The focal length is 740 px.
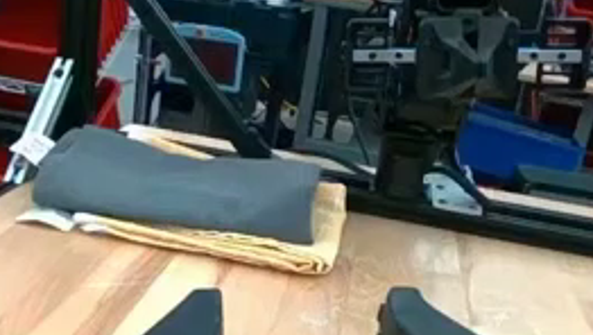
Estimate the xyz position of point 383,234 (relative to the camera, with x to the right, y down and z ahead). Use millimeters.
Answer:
(82, 66, 719)

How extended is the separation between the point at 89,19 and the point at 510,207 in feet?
1.603

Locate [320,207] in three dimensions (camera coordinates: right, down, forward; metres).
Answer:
(0.021, 0.039, 0.704)

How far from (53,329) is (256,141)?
14.62 inches

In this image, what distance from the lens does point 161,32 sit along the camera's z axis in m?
0.749

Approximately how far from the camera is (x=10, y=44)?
1.623 meters

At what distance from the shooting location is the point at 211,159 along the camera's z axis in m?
0.716

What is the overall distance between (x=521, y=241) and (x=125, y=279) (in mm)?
417

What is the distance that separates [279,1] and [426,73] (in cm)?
233.2

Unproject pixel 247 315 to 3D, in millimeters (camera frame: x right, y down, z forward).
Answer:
(-35, 105, 509)

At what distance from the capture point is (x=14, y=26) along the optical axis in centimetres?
173.5

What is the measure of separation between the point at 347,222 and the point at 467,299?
170mm

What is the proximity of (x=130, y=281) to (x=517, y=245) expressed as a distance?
403 mm

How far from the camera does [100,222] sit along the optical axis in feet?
1.987

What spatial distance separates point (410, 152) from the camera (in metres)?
0.756

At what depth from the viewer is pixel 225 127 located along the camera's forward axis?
0.772m

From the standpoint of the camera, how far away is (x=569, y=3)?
12.351ft

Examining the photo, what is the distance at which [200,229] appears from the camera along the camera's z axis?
615 mm
